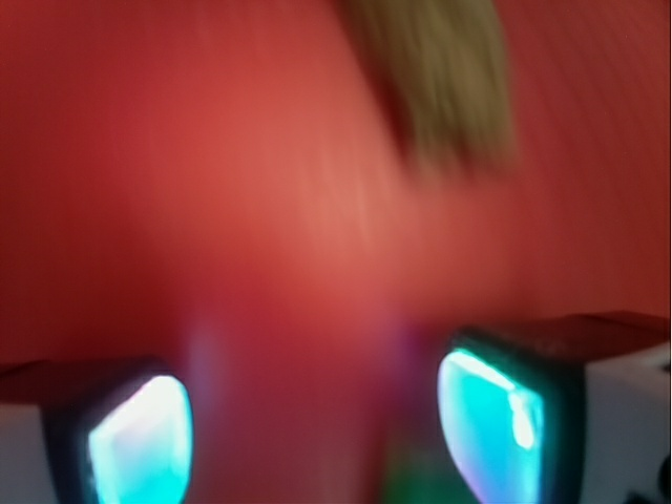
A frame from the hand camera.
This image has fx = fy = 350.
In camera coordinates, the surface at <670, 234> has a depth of 10.5 cm.
